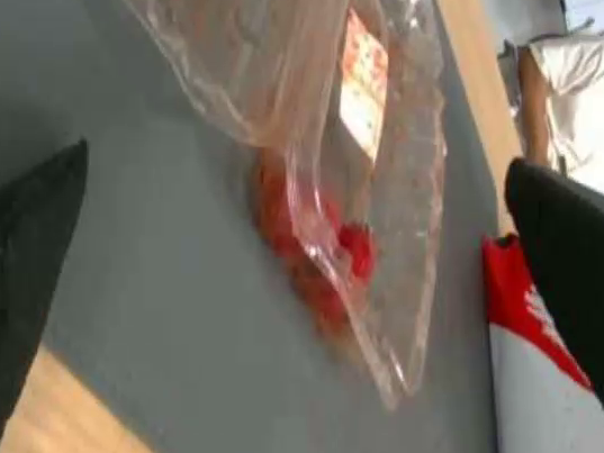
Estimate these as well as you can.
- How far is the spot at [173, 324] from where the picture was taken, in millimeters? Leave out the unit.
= 149
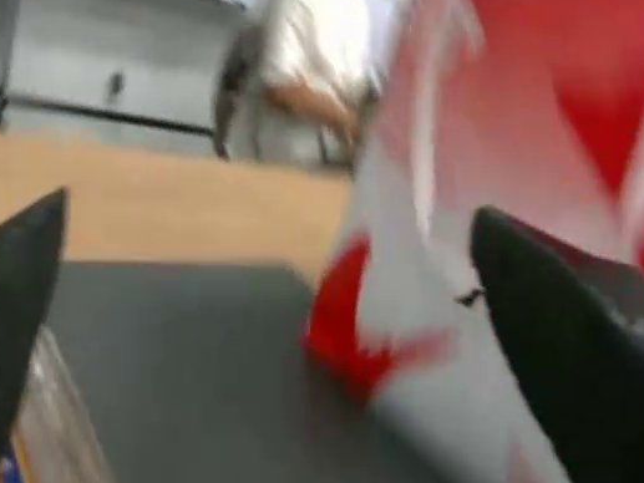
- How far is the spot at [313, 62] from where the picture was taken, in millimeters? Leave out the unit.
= 2057
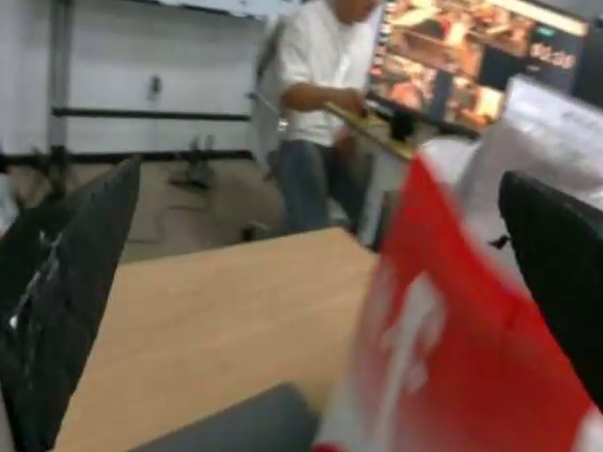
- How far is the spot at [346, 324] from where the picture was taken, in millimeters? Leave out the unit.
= 720
